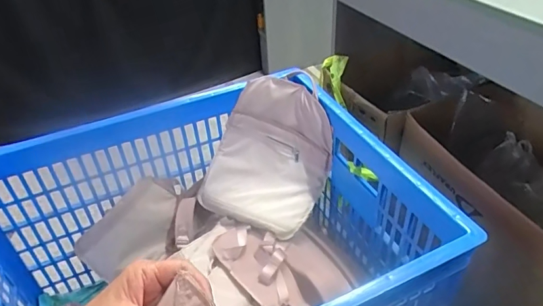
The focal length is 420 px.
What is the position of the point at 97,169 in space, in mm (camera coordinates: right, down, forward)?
(-423, 39, 1020)

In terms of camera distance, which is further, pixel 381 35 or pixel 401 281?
pixel 381 35

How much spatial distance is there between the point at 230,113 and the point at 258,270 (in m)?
0.398

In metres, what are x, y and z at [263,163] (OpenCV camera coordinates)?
(-0.019, 0.026, 1.070)

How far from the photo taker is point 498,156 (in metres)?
0.893

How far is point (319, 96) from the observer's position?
3.179ft

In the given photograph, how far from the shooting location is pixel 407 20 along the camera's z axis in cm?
111.6

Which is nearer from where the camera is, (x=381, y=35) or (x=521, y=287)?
(x=521, y=287)

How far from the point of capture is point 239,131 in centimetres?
108.0

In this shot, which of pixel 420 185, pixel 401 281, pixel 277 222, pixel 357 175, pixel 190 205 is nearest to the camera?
pixel 401 281

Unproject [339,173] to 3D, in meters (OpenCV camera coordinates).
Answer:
(0.171, 0.052, 1.056)

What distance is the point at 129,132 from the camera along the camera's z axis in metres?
0.983

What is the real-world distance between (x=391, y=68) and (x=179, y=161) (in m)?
0.670

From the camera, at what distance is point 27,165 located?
92.8 centimetres

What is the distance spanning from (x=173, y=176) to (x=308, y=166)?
1.166 ft

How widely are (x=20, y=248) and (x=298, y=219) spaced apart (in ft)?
2.248

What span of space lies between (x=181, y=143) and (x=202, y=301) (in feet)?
2.578

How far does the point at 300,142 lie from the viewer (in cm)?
103.9

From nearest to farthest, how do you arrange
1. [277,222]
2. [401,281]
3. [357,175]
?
[401,281] → [357,175] → [277,222]

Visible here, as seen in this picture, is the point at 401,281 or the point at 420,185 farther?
the point at 420,185

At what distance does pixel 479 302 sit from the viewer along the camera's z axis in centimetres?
83.7

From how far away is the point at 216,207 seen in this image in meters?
1.055

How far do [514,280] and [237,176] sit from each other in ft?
2.117
